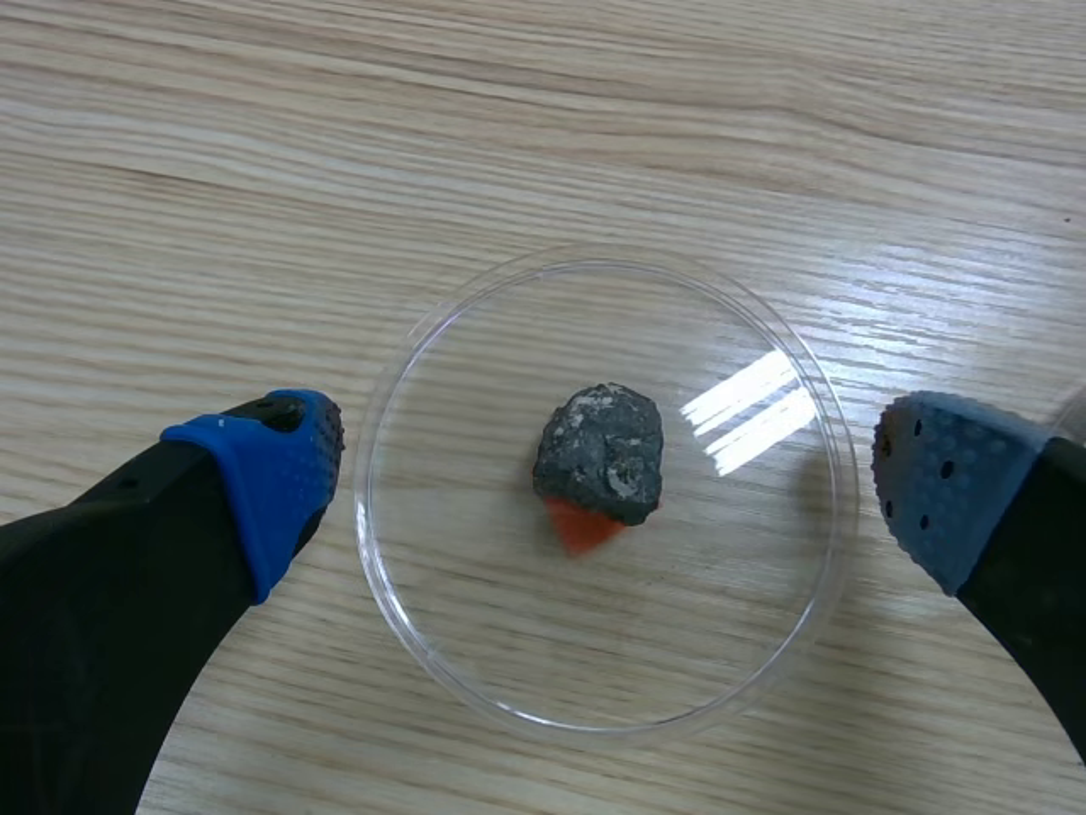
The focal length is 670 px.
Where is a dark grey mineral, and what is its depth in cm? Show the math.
Location: (601, 450)
Edge pixels: (587, 508), (628, 389)
Size in the image = sqrt((628 - 587)^2 + (508 - 389)^2) = 126 px
Actual size ≈ 2.4 cm
Distance = focal length * actual size / size in the image = 670 * 2.4 / 126 = 12.8 cm
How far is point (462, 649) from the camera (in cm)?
12.6
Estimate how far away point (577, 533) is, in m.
0.131
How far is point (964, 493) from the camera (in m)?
0.089
